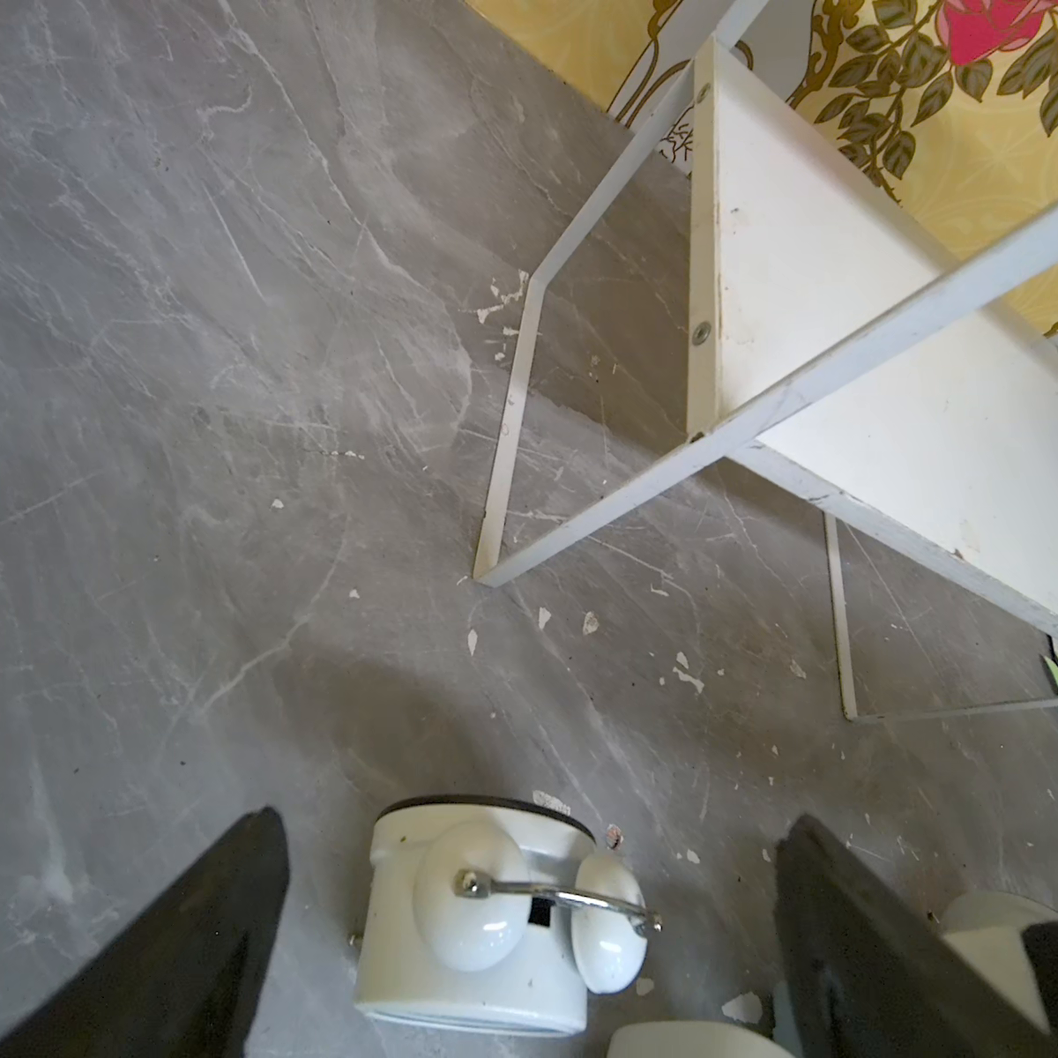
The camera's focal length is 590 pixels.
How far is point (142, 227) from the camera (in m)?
0.271
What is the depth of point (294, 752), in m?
0.231
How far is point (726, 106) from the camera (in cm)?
24.1
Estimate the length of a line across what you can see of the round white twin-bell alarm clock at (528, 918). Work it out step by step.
True size ≈ 8.8 cm
Opposite edges: (369, 902), (653, 932)
Size in pixels = sqrt((653 - 369)^2 + (932 - 902)^2) = 286 px
